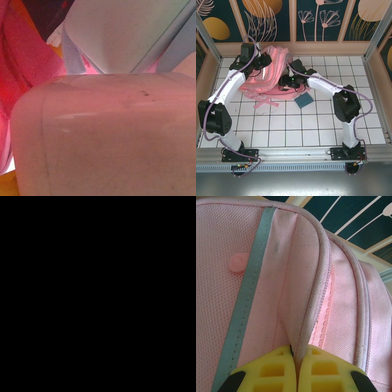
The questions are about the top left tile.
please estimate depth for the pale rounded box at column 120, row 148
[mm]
~58 millimeters
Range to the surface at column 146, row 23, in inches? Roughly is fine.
~5 inches
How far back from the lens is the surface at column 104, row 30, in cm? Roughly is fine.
~15 centimeters
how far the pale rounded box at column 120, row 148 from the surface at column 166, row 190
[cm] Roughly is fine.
~2 centimeters
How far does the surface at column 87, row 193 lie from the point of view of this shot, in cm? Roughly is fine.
~6 centimeters
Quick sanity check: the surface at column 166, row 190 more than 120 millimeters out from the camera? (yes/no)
no
